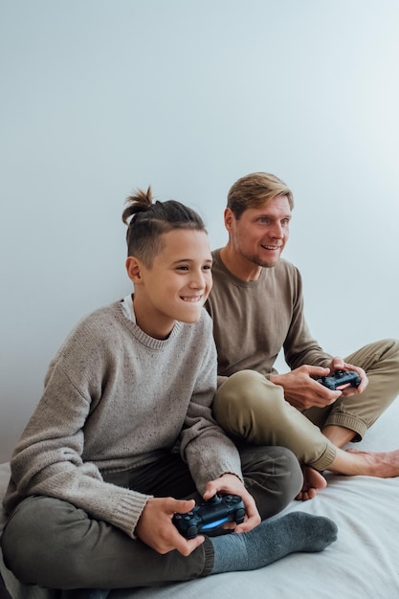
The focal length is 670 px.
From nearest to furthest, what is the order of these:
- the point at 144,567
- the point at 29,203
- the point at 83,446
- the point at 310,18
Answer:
the point at 144,567 < the point at 83,446 < the point at 29,203 < the point at 310,18

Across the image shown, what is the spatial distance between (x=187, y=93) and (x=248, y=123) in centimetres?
24

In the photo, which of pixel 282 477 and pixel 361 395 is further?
pixel 361 395

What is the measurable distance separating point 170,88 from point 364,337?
1077 mm

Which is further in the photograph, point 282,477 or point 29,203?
point 29,203

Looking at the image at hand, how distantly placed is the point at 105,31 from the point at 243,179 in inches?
18.0

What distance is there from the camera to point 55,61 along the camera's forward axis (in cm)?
145

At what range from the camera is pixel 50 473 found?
103cm

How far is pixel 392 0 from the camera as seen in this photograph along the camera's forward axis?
2068 millimetres

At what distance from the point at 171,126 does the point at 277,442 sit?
84 centimetres

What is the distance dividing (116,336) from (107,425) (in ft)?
0.52

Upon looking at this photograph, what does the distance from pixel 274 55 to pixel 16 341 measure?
1.06 metres

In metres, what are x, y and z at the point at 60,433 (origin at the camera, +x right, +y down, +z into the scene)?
(-0.22, 0.21, 1.06)

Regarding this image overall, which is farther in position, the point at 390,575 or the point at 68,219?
the point at 68,219

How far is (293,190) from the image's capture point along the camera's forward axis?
6.57ft

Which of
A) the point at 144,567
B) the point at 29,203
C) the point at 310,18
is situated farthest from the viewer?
the point at 310,18

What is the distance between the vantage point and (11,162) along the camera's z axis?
1.43 meters

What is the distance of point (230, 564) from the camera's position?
1.03 meters

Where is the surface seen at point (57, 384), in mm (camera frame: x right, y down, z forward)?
(-230, 138, 1084)

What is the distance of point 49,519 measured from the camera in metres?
0.96

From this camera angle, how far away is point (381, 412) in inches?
60.7

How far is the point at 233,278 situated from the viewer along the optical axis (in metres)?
1.57

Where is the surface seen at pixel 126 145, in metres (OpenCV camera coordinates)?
(-0.17, -0.36, 1.58)
